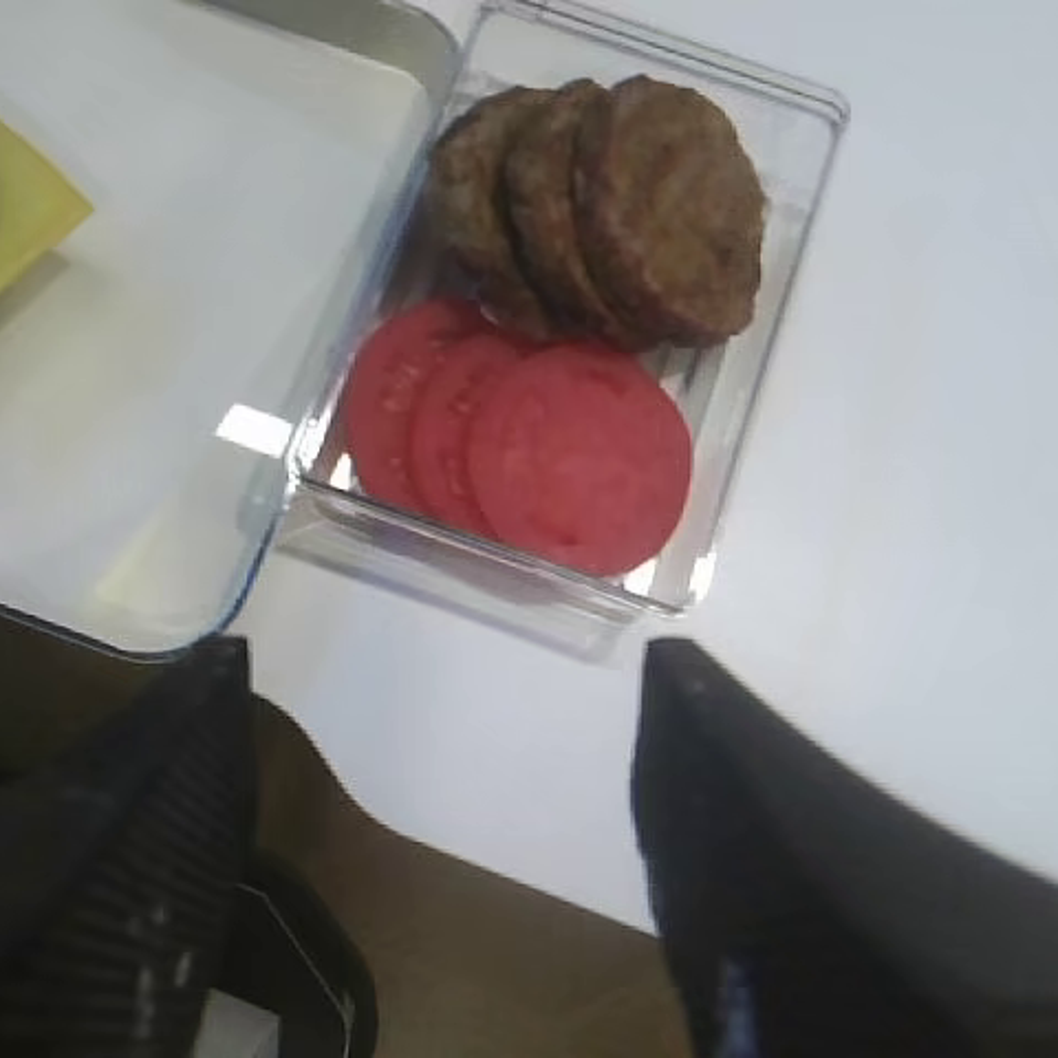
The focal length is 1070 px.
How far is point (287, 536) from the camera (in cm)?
37.2
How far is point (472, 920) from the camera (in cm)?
107.1
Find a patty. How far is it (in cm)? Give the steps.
Position in the image: (668, 197)
Edges: (671, 87), (671, 338)
Apparent size = 338 - 87 = 251 px
True size ≈ 8.7 cm
Depth = focal length · true size / apparent size = 1070 · 8.7 / 251 = 37.1 cm
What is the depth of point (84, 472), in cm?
37.0
